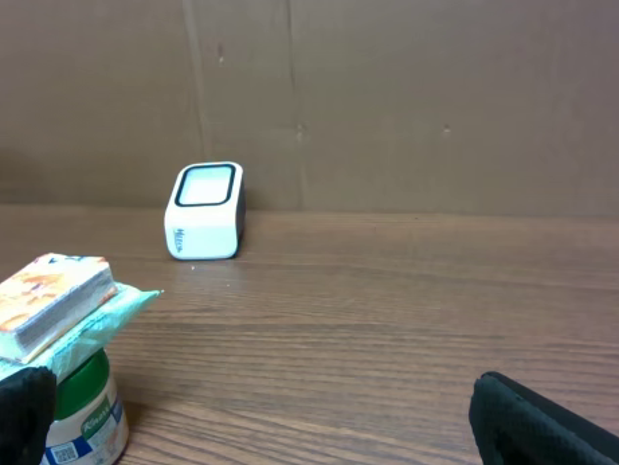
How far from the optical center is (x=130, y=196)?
0.72 meters

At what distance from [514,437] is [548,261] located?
0.46 meters

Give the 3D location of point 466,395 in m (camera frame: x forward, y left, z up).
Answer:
(0.328, -0.113, -0.118)

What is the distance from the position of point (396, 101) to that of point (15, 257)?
0.56 meters

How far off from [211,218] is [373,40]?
0.29 m

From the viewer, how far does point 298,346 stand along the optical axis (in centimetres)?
38.4

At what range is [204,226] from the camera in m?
0.51

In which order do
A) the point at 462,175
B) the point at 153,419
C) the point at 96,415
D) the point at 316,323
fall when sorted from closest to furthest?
the point at 96,415, the point at 153,419, the point at 316,323, the point at 462,175

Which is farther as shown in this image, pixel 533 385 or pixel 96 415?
pixel 533 385

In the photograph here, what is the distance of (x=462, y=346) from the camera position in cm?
37.6

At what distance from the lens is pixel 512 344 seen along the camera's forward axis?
376 millimetres

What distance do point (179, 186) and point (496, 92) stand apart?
40.4cm

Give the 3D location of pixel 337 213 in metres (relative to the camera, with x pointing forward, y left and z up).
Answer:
(0.643, -0.039, 0.028)

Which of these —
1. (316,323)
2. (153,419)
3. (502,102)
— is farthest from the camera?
(502,102)

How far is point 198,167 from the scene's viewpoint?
0.58 m

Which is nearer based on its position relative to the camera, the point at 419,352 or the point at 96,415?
the point at 96,415

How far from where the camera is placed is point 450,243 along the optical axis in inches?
21.21

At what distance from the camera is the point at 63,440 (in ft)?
0.80

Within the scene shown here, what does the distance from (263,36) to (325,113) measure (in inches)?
5.03

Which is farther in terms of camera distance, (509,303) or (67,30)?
(67,30)

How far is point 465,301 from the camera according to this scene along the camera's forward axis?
0.43 m

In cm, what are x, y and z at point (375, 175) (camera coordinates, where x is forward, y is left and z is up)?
(61.4, -8.9, 7.9)

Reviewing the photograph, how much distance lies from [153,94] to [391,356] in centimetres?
50.6
